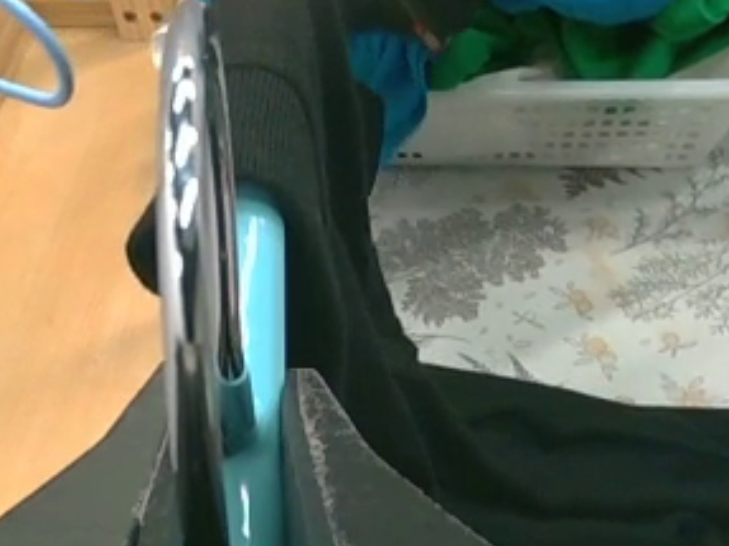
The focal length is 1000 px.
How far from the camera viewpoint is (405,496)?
94mm

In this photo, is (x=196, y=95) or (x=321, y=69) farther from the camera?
(x=321, y=69)

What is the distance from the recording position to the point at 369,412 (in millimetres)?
206

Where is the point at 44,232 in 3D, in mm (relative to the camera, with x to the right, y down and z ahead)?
(-222, -28, 672)

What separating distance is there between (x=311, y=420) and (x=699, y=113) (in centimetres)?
53.4

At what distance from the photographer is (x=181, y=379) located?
9.8 cm

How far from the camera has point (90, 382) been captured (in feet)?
1.95

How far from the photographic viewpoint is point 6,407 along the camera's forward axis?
1.919 ft

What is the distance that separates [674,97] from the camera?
57.7 centimetres

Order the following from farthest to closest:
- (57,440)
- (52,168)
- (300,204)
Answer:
(52,168) > (57,440) > (300,204)

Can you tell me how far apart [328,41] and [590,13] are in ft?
1.11

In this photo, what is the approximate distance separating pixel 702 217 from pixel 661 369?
12.1cm

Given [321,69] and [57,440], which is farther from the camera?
[57,440]

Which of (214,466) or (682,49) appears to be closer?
(214,466)

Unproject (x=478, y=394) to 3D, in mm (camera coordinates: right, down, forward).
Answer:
(54, 59, 493)

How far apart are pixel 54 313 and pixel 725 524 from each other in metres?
0.41

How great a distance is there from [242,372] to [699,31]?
512 millimetres

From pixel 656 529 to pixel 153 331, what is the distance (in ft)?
1.04

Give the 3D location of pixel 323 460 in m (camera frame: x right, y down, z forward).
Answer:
(-0.004, 0.019, 0.102)

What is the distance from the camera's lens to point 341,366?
0.577 feet

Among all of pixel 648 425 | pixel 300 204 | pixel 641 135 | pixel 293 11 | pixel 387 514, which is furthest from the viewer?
pixel 641 135

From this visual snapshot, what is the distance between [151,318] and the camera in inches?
24.46

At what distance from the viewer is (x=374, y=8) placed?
511 millimetres
